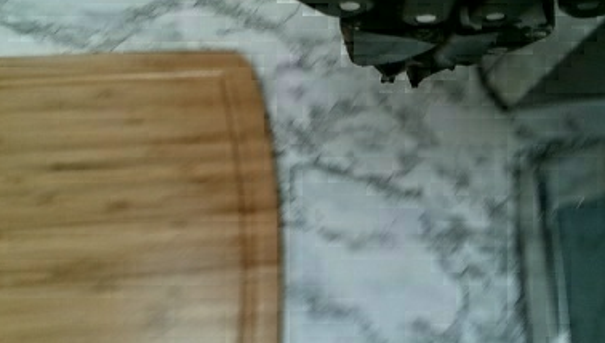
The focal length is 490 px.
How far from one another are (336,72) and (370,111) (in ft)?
0.135

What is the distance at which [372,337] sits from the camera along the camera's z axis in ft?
1.127

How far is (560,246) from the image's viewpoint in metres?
0.317

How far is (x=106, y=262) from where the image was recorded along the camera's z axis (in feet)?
1.077

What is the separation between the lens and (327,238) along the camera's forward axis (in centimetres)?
35.9

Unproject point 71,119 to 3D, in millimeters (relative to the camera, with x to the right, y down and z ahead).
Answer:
(-161, -36, 350)

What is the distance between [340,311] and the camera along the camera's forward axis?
0.346 meters

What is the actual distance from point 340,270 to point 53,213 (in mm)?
197

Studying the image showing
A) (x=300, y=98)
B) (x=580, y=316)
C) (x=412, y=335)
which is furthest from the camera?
(x=300, y=98)

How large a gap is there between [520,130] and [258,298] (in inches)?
9.50

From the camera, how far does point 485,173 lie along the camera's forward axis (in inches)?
14.90

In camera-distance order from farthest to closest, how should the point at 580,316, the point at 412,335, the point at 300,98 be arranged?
the point at 300,98 > the point at 412,335 > the point at 580,316

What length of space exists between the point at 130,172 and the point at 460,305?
9.86 inches

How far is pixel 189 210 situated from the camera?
0.340 meters

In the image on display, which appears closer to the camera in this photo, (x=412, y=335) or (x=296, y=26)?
(x=412, y=335)

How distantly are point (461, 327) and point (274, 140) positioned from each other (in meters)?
0.192

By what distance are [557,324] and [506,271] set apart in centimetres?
5.5

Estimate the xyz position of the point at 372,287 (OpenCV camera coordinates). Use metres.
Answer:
(0.050, 0.083, 0.352)

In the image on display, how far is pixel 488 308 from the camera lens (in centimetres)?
35.4

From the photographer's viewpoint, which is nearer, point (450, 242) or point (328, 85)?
point (450, 242)

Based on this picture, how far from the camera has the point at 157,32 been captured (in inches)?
15.46

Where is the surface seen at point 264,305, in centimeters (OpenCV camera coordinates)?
(-2.5, 8.8, 32.9)
